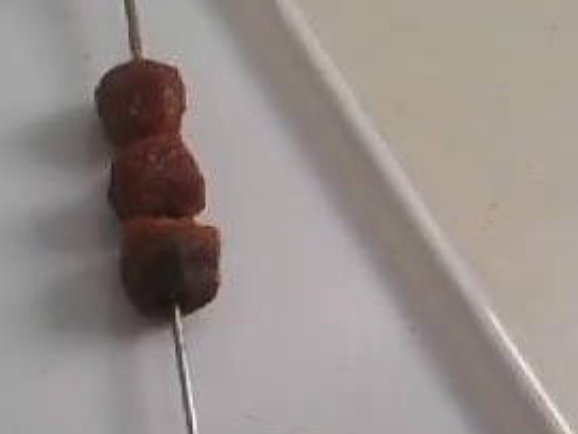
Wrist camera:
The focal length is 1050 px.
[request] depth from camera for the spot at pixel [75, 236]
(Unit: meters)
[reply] 0.262 m.
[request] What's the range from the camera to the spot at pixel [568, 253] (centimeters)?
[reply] 30.1 cm.
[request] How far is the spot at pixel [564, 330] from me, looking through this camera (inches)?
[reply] 11.3 in.
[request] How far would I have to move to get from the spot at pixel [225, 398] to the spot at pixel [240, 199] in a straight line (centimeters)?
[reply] 5.6 cm.
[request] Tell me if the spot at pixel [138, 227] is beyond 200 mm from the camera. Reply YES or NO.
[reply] YES.
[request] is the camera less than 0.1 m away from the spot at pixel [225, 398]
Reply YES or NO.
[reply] NO.
